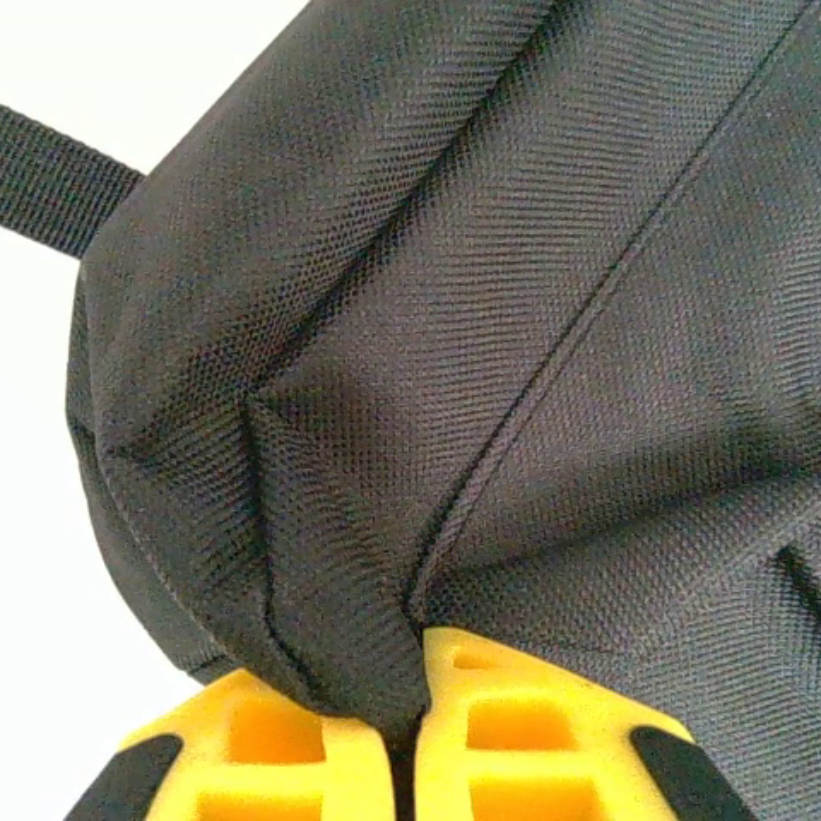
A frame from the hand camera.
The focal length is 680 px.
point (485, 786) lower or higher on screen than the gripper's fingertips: Lower.
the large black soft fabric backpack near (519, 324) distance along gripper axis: 2.3 cm.
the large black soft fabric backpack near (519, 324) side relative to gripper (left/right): Right.
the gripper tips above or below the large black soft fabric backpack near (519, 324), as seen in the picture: Below.
